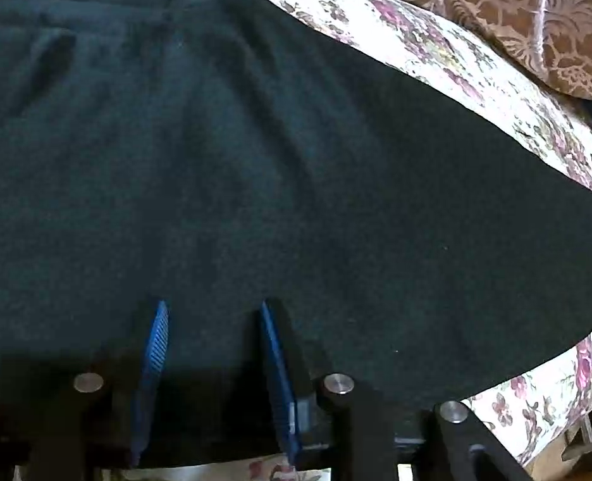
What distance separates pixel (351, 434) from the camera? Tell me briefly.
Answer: 0.069 m from the camera.
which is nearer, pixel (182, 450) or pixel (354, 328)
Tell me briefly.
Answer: Going with pixel (182, 450).
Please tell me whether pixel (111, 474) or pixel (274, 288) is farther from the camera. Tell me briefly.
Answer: Pixel (274, 288), I'd say.
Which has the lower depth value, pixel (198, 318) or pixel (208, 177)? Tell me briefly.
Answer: Pixel (198, 318) is closer to the camera.
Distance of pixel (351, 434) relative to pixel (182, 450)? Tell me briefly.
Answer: Straight line: 0.066 m.
